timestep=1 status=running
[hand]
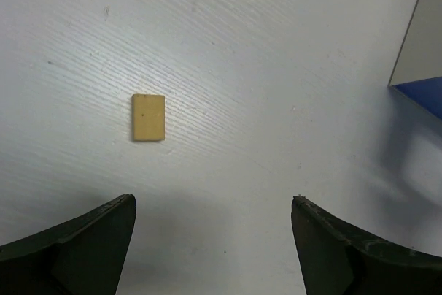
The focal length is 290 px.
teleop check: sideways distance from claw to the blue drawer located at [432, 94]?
From here, 21.7 centimetres to the right.
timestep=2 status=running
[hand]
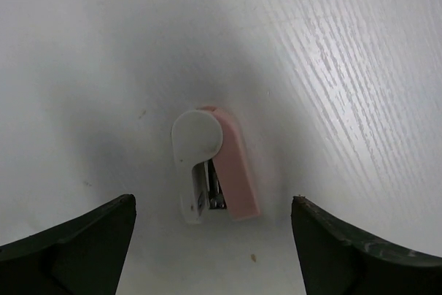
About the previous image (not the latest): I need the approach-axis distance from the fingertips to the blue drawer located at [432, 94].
Estimated 16.1 centimetres.
